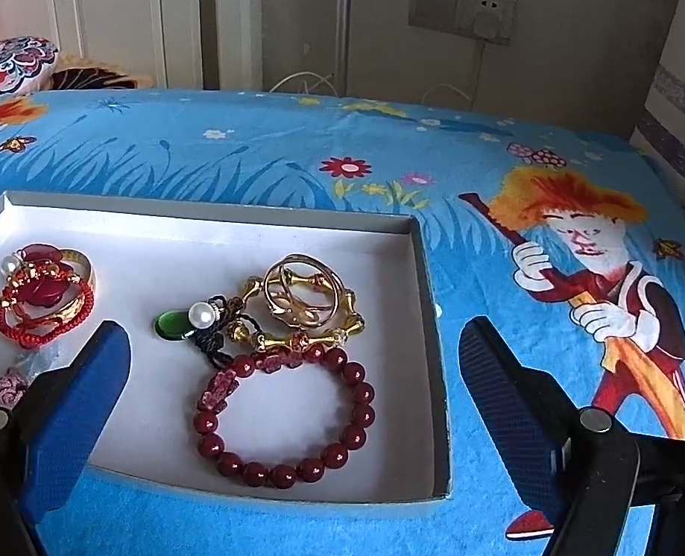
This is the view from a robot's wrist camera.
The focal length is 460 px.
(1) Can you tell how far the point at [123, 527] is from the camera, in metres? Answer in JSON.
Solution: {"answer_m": 0.164}
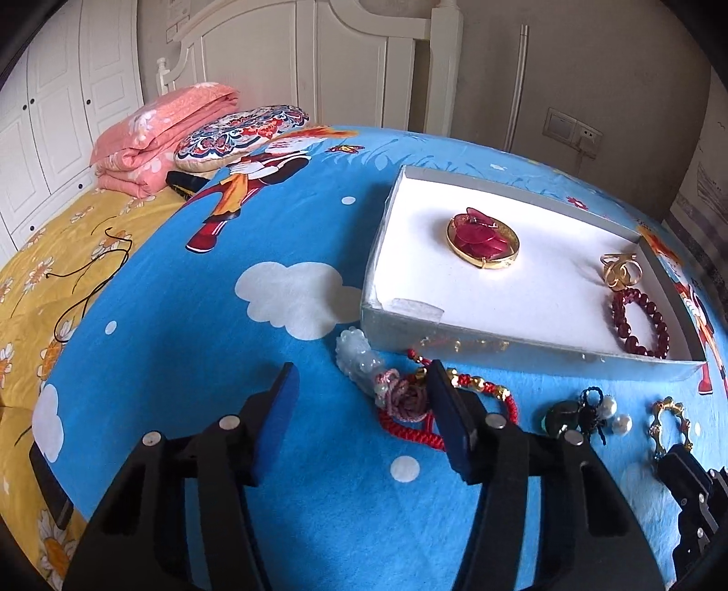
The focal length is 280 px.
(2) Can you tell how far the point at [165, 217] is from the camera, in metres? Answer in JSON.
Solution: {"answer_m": 0.577}
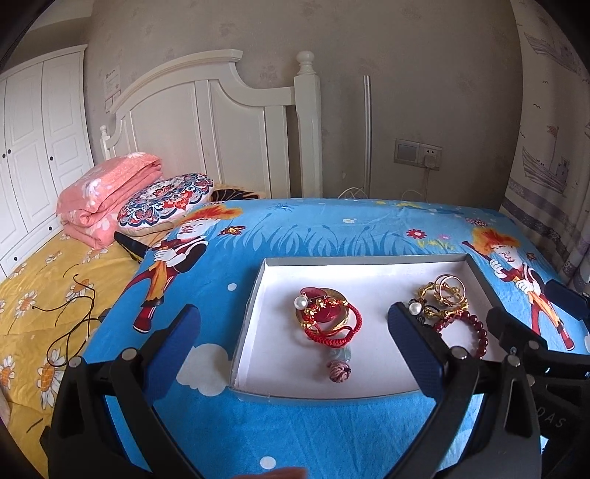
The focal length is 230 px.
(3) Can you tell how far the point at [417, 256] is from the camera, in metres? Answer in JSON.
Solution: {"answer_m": 0.268}
